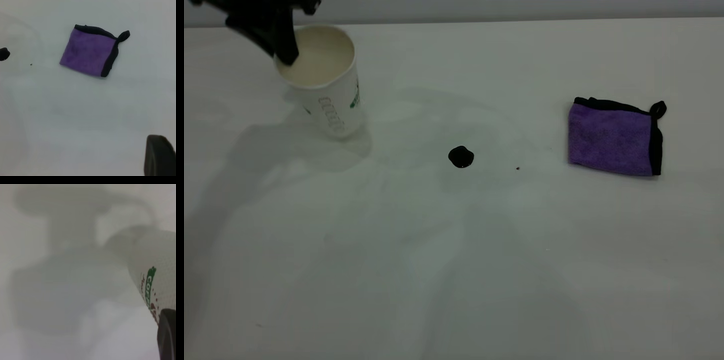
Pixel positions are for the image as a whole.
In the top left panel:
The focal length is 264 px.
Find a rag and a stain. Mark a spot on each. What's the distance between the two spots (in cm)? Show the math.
Rag: at (87, 55), depth ≈ 58.9 cm
Stain: at (3, 54), depth ≈ 61.0 cm
Gap across the image ≈ 19.2 cm
Depth gap = 61.0 - 58.9 = 2.1 cm
Total distance = √(gap across the image² + depth gap²) = √(19.2² + 2.1²) = 19.3 cm
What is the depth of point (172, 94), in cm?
53.1
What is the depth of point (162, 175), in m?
0.087
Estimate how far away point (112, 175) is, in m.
0.457
